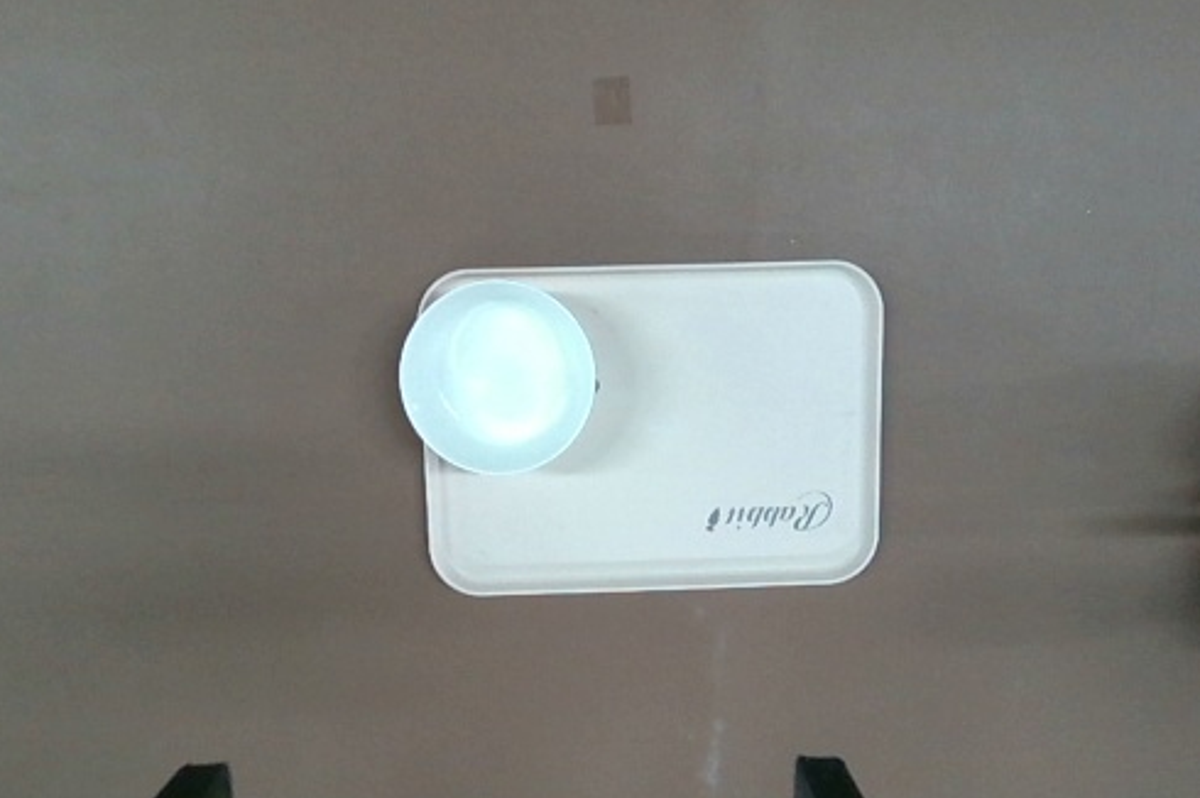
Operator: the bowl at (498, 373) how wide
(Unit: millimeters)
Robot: 120 millimeters
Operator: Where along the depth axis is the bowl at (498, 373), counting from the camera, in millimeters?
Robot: 613 millimeters
